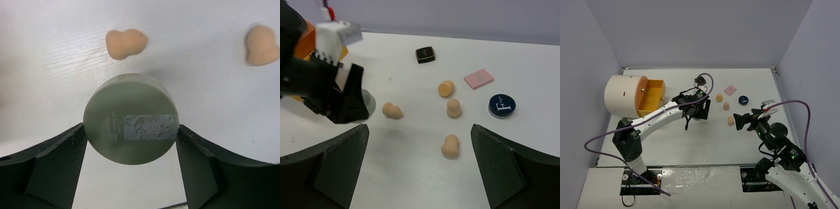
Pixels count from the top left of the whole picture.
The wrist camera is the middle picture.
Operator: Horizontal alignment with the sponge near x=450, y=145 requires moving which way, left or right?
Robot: Right
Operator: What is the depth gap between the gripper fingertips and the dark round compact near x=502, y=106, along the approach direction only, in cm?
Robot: About 20 centimeters
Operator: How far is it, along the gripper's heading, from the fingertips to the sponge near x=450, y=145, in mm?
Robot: About 102 millimeters
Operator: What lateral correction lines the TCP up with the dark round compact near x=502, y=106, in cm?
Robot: Right: 21 centimeters
